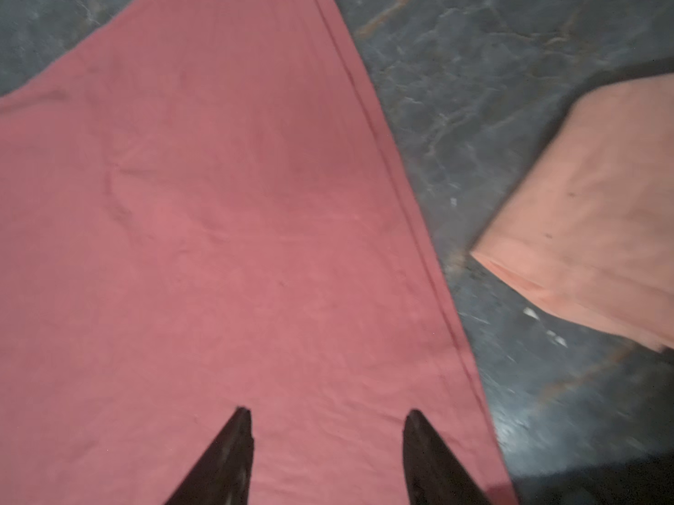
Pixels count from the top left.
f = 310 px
Taking the peach t-shirt located at 650,210 as reference, the cloth located at 174,238 appears on the left side in the photo.
the depth move for the cloth located at 174,238 to reach the peach t-shirt located at 650,210, relative to the camera, is closer
